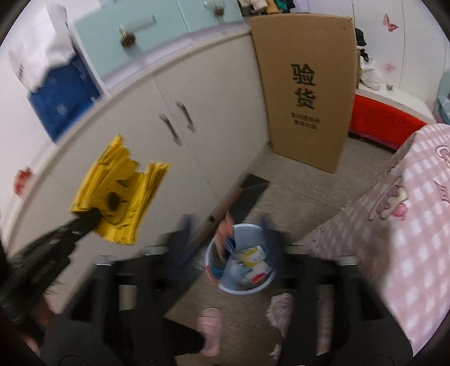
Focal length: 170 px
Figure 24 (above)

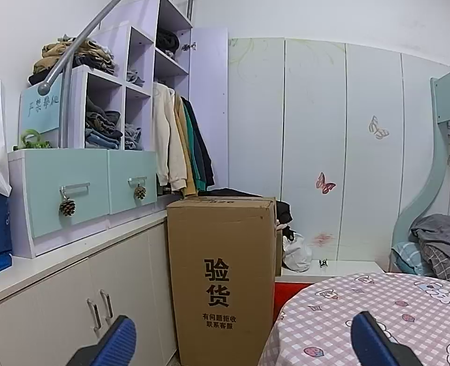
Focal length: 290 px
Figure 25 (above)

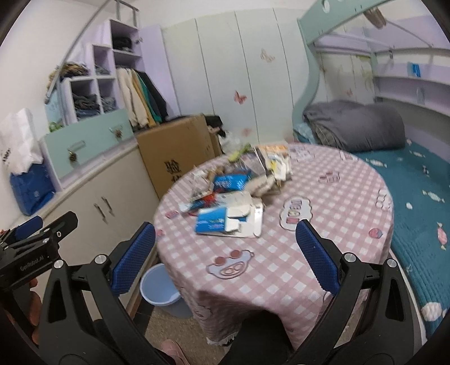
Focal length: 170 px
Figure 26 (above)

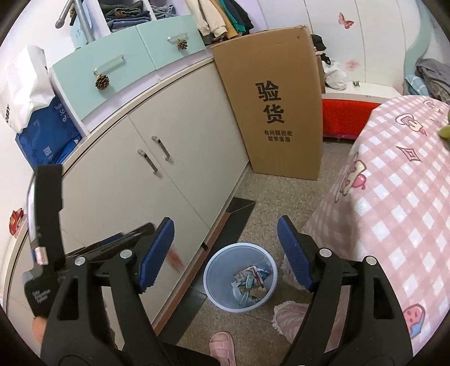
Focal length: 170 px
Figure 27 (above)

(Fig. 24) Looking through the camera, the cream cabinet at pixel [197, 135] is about 61cm away.
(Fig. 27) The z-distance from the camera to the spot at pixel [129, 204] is 48cm.
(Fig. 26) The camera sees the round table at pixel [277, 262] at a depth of 21cm.
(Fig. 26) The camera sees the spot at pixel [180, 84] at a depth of 154cm.
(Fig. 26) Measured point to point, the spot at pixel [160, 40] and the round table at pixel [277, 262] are 195cm apart.
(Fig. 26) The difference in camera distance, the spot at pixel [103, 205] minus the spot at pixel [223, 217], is 45cm.
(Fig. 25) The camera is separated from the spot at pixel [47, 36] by 101cm.
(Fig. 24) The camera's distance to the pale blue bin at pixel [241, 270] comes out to 66cm.
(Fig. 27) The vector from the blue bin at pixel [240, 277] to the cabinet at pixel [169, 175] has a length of 52cm.
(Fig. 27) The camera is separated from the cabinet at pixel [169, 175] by 61cm.
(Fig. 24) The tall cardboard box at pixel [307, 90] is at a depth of 64cm.
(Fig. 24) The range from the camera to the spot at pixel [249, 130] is 86cm.
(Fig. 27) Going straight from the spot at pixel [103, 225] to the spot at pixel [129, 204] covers 11cm.
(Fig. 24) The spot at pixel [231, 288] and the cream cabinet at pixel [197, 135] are 58cm apart.
